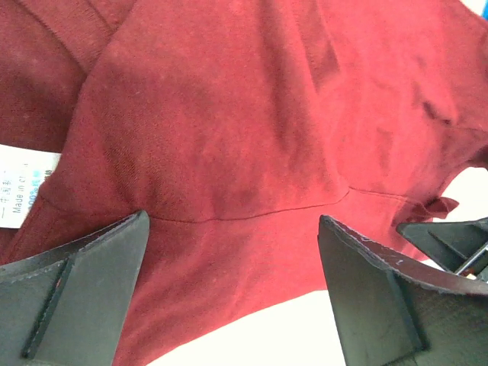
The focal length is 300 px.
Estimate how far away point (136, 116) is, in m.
0.13
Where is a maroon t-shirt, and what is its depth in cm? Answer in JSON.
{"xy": [239, 120], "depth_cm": 17.4}
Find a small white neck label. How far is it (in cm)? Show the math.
Location: (26, 168)
Opposite edges: (18, 227), (30, 150)
Apparent size = √((30 - 18)² + (227 - 150)²) = 78 px
Real size ≈ 3.0 cm
Depth = focal length × real size / apparent size = 300 × 3.0 / 78 = 11.5 cm
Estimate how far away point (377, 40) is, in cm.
25.0
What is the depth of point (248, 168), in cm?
18.5
